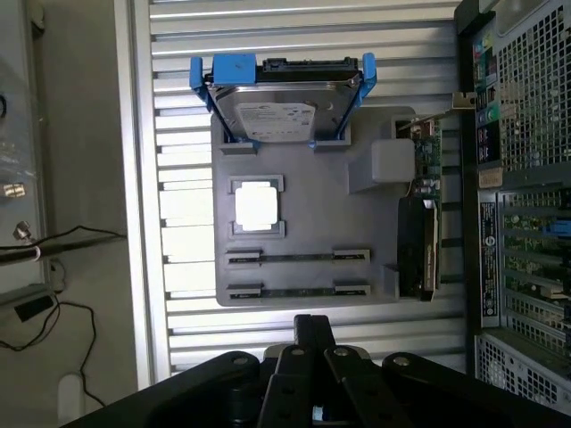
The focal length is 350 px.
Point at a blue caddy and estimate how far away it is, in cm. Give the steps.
Location: (278, 111)
Endpoints: (202, 100), (363, 100)
Span in the image = 363 - 202 = 161 px
Physical span: about 11.1 cm
Depth = focal length * physical span / span in the image = 350 * 11.1 / 161 = 24.1 cm
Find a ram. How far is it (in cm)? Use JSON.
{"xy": [296, 257], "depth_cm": 37.0}
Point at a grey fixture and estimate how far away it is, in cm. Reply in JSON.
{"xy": [303, 205], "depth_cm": 36.9}
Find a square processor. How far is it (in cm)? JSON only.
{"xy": [256, 207], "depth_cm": 35.7}
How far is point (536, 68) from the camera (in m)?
0.27
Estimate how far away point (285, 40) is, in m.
0.38
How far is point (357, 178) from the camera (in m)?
0.31
